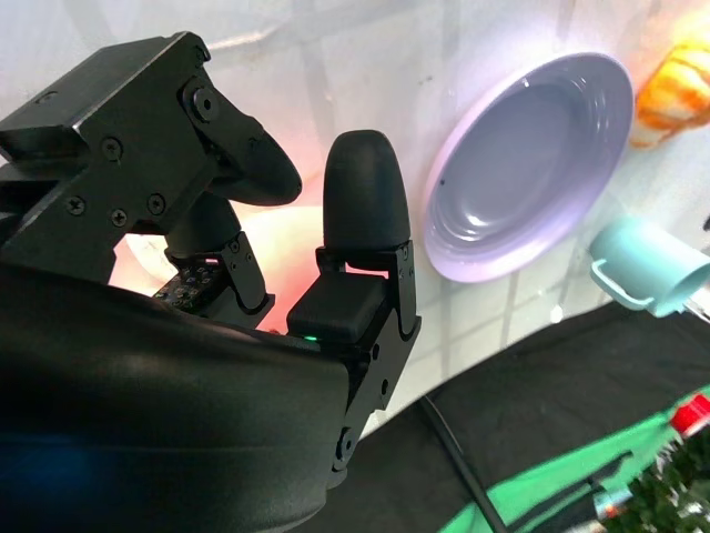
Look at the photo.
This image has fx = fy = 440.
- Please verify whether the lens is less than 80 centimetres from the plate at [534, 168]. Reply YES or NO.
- YES.
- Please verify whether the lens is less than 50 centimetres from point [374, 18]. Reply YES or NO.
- YES.
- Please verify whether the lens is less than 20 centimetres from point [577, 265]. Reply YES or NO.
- NO.
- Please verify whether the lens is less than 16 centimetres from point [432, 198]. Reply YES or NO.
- NO.
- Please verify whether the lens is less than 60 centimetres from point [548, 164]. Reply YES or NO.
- YES.
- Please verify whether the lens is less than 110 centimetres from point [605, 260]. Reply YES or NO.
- YES.
